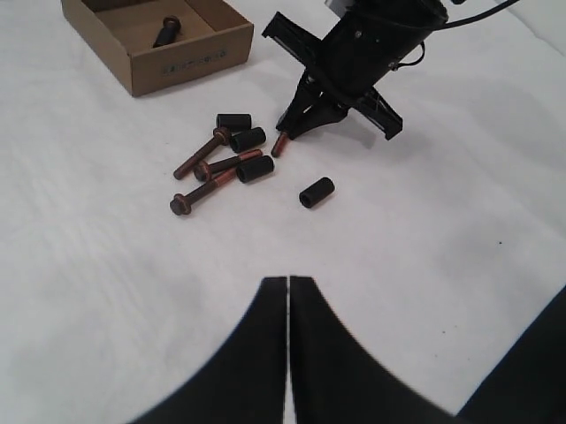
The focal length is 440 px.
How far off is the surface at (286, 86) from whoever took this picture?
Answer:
About 49.7 centimeters from the camera.
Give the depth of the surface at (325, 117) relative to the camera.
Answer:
Depth: 42.1 centimeters.
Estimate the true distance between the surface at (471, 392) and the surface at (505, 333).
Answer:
approx 6.7 centimeters
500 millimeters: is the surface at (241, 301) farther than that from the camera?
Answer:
Nope
